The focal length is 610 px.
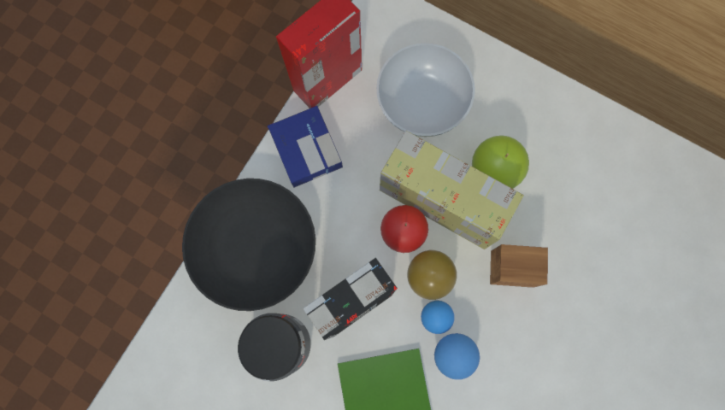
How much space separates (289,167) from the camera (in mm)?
809

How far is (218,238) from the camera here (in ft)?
2.68

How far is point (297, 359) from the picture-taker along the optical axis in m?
0.69

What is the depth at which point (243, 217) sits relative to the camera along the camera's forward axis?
823 millimetres

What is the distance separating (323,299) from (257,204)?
23.9 centimetres

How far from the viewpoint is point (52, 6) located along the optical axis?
1.65m

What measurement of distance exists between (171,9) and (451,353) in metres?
1.31

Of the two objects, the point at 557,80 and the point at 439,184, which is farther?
the point at 557,80

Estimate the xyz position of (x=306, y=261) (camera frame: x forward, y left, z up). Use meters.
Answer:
(0.788, 0.073, -0.074)

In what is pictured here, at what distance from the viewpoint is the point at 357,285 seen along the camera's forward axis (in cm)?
63.1

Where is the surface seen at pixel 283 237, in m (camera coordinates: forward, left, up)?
(0.817, 0.106, -0.044)

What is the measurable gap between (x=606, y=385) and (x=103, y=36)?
4.877 feet

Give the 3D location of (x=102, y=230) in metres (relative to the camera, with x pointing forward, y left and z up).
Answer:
(1.525, 0.655, -0.063)

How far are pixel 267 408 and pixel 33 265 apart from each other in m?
1.02

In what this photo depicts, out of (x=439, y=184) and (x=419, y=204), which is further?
(x=419, y=204)

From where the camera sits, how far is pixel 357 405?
2.529 feet

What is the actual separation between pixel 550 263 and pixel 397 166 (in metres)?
0.26

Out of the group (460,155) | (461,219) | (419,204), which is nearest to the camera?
(461,219)

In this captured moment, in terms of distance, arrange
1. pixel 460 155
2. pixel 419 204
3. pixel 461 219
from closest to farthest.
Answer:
pixel 461 219 → pixel 419 204 → pixel 460 155

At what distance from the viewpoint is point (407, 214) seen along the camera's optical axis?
0.77 meters

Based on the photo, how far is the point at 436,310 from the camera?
0.76 meters

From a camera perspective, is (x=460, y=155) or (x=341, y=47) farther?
(x=460, y=155)

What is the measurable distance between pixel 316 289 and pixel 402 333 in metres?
0.13
